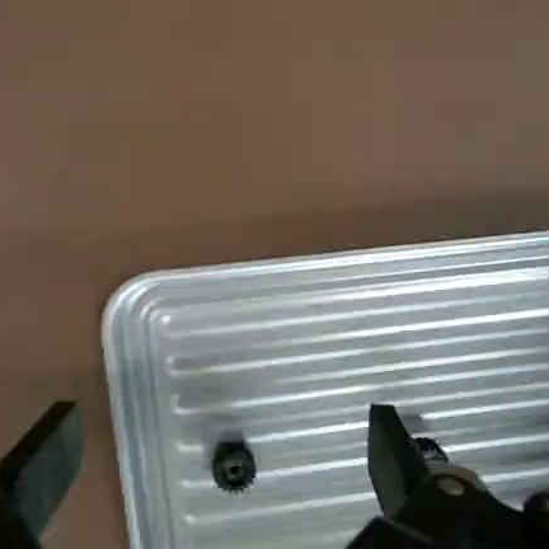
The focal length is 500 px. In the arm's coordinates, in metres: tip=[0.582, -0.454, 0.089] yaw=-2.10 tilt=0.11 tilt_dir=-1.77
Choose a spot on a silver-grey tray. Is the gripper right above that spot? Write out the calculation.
Silver-grey tray: pixel (489, 336)
Going straight down, the gripper lands at: (221, 337)
Error right in the picture ~ 0.139 m
Error up in the picture ~ -0.004 m
Picture right, in the arm's axes = (cos(yaw), sin(yaw)) = (cos(-2.10), sin(-2.10)) = (-0.505, -0.863)
Picture up, in the arm's axes = (-sin(yaw), cos(yaw)) = (0.863, -0.505)
Move = error right * picture right + error up * picture up = 0.139 * (-0.505, -0.863) + (-0.004) * (0.863, -0.505) = (-0.074, -0.118) m
Goal = tip + move = (0.582, -0.454) + (-0.074, -0.118) = (0.508, -0.572) m
Distance to move = sqrt((-0.074)**2 + (-0.118)**2) = 0.139 m
Lined up (within 0.02 m)? 0.139 >= 0.02, so no
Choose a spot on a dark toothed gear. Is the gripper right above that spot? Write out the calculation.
Dark toothed gear: pixel (233, 467)
Going straight down, the gripper lands at: (221, 337)
Error right in the picture ~ 0.004 m
Error up in the picture ~ -0.067 m
Picture right, in the arm's axes = (cos(yaw), sin(yaw)) = (cos(-2.10), sin(-2.10)) = (-0.505, -0.863)
Picture up, in the arm's axes = (-sin(yaw), cos(yaw)) = (0.863, -0.505)
Move = error right * picture right + error up * picture up = 0.004 * (-0.505, -0.863) + (-0.067) * (0.863, -0.505) = (-0.060, 0.030) m
Goal = tip + move = (0.582, -0.454) + (-0.060, 0.030) = (0.522, -0.424) m
Distance to move = sqrt((-0.060)**2 + 0.030**2) = 0.067 m
Lined up (within 0.02 m)? 0.067 >= 0.02, so no
